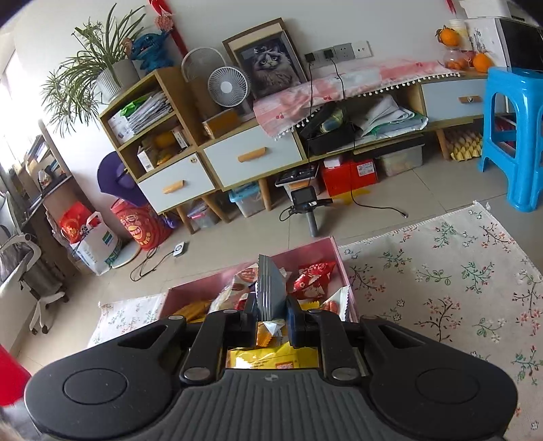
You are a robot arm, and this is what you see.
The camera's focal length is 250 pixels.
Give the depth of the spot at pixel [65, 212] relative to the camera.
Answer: Roughly 1384 mm.
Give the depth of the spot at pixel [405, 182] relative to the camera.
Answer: Roughly 930 mm.
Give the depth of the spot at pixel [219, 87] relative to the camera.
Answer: Roughly 910 mm.
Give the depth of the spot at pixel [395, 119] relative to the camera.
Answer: Roughly 816 mm.
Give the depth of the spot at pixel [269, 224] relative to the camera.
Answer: Roughly 1091 mm.
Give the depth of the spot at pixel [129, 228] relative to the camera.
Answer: Roughly 1316 mm.
